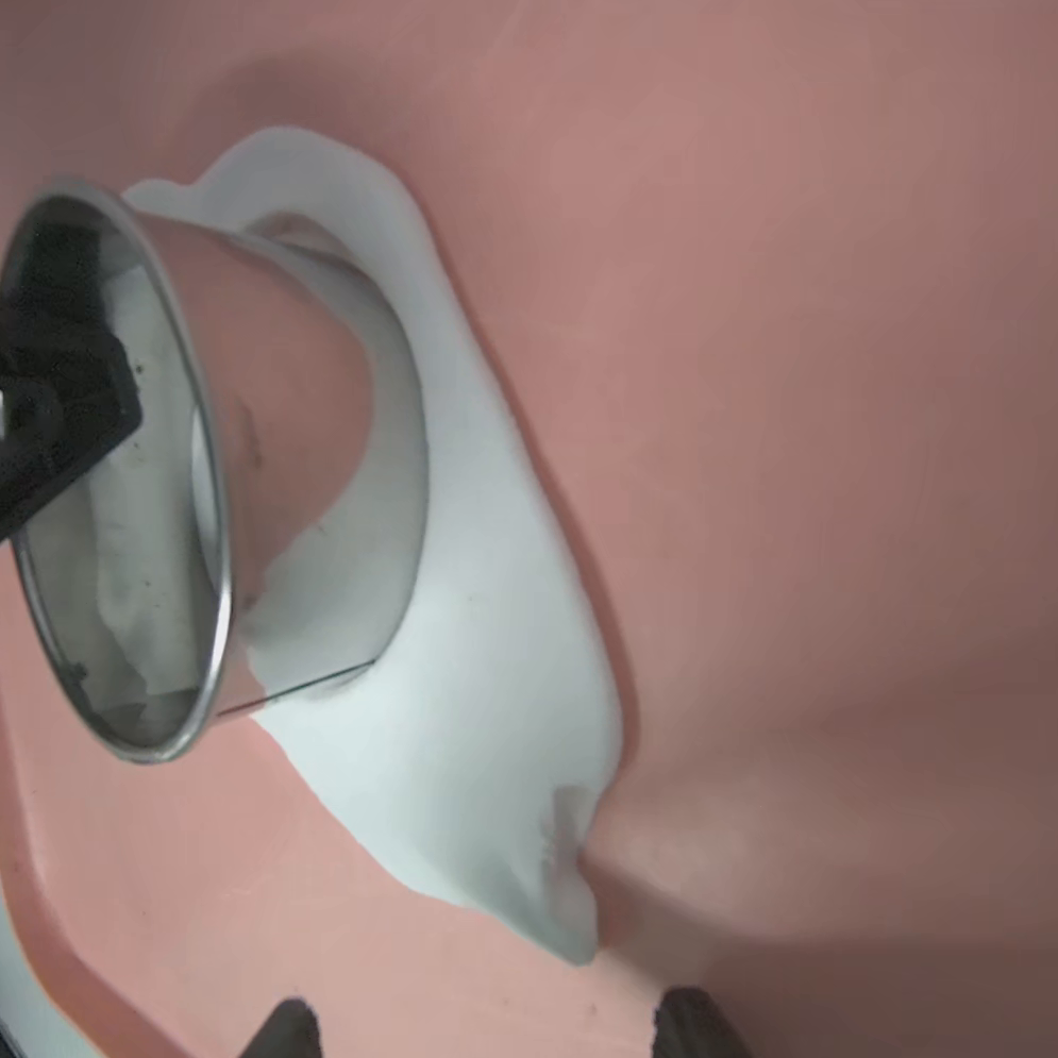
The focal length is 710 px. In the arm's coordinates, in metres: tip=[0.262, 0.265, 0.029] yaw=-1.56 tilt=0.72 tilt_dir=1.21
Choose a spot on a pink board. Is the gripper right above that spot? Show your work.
Pink board: pixel (926, 253)
Spot straight below the gripper: (527, 957)
Gap right in the image ≈ 0.038 m
Gap up in the image ≈ 0.085 m
Image right, in the arm's axes = (cos(yaw), sin(yaw)) = (cos(-1.56), sin(-1.56)) = (0.011, -1.000)
Image up, in the arm's axes = (-sin(yaw), cos(yaw)) = (1.000, 0.011)
Move = gap right × image right + gap up × image up = 0.038 × (0.011, -1.000) + 0.085 × (1.000, 0.011) = (0.085, -0.037) m
Target = tip + move = (0.262, 0.265) + (0.085, -0.037) = (0.347, 0.228) m
Length of the move = √(0.085² + (-0.037)²) = 0.093 m
Lined up (within 0.02 m)? 0.093 ≥ 0.02, so no
